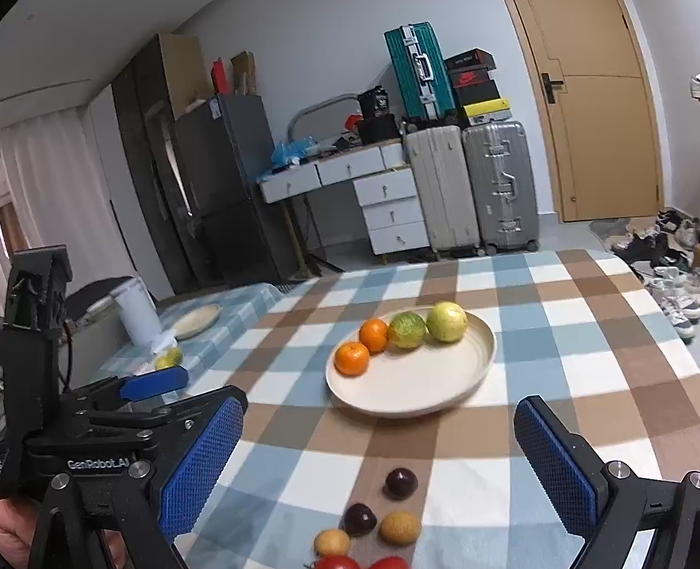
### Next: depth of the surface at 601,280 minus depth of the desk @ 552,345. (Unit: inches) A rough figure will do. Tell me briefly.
That's about 3 inches.

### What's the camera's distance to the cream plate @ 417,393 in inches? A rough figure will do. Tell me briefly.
The cream plate @ 417,393 sits about 13 inches away.

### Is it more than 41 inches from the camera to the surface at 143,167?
Yes

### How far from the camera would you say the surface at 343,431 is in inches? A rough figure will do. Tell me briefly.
That's 12 inches.

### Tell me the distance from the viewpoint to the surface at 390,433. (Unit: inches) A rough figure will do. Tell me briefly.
Close to 12 inches.

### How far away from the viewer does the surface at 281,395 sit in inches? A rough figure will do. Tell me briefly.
Somewhere near 16 inches.

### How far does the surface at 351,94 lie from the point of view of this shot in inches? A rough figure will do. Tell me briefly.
It's roughly 80 inches from the lens.

